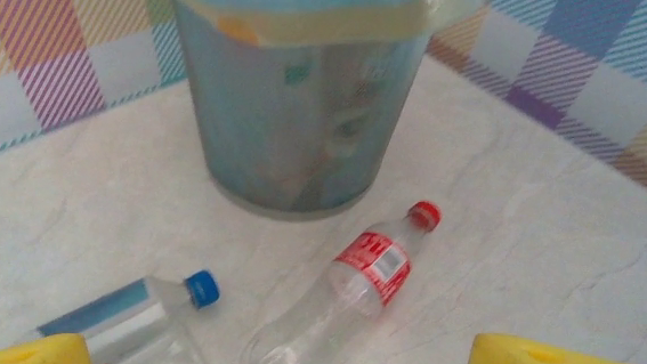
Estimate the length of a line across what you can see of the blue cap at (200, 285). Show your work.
True span ~ 2.9 cm
Edges: (195, 274), (209, 303)
Span in pixels = sqrt((209 - 195)**2 + (303 - 274)**2) = 32 px
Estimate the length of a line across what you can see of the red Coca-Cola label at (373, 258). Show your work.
True span ~ 5.5 cm
Edges: (355, 241), (401, 284)
Span in pixels = sqrt((401 - 355)**2 + (284 - 241)**2) = 63 px
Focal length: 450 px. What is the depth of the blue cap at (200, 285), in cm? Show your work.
Distance = focal length * true span / span in pixels = 450 * 2.9 / 32 = 40.8 cm
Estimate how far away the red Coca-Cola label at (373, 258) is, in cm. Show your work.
Distance = focal length * true span / span in pixels = 450 * 5.5 / 63 = 39.3 cm
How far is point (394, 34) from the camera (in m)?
0.280
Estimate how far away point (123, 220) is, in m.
0.483
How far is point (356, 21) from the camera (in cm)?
27.3
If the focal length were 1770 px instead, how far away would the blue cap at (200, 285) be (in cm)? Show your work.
Distance = focal length * true span / span in pixels = 1770 * 2.9 / 32 = 160.4 cm
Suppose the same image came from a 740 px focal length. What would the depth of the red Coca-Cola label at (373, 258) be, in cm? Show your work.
Distance = focal length * true span / span in pixels = 740 * 5.5 / 63 = 64.6 cm
